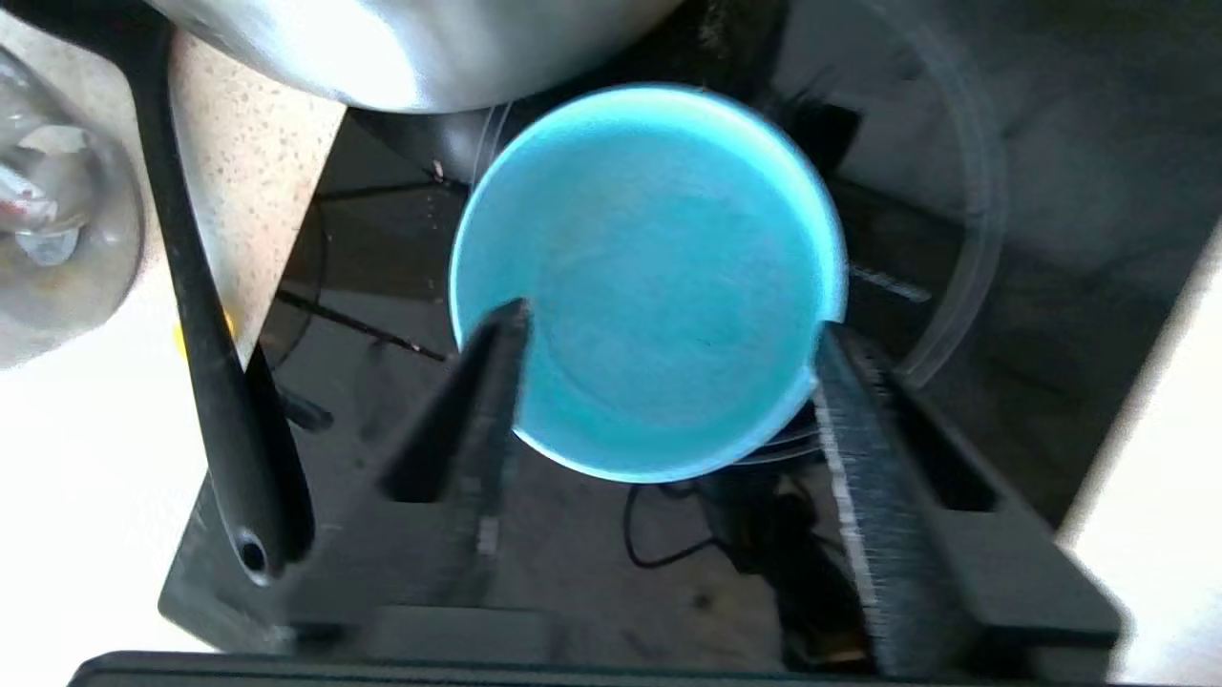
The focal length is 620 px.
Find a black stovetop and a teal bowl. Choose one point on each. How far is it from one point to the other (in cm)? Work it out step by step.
Black stovetop: at (999, 122), depth ≈ 20.4 cm
Teal bowl: at (651, 222), depth ≈ 20.4 cm
Gap across the image ≈ 12.0 cm
Depth gap = 20.4 - 20.4 = 0.0 cm
Distance = √(gap across the image² + depth gap²) = √(12.0² + 0.0²) = 12.0 cm
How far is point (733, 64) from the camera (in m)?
0.218
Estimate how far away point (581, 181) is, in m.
0.196
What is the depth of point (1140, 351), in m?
0.201
